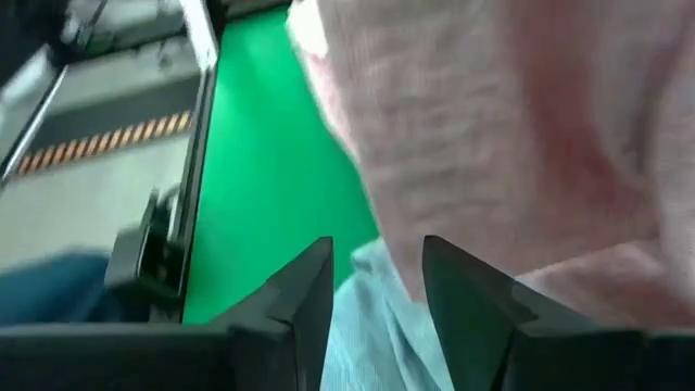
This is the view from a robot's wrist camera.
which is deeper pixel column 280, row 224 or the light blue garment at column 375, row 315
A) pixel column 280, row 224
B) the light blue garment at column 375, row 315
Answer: A)
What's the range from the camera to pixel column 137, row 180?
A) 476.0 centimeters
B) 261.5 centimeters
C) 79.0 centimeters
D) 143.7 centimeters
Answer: D)
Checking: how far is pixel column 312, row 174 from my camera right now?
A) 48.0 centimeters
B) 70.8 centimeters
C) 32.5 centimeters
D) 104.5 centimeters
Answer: C)
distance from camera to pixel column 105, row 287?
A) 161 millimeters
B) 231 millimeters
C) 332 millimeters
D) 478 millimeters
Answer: B)
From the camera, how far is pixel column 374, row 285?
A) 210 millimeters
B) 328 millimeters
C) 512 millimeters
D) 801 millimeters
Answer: A)
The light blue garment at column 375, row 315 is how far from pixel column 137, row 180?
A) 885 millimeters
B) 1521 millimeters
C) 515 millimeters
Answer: B)
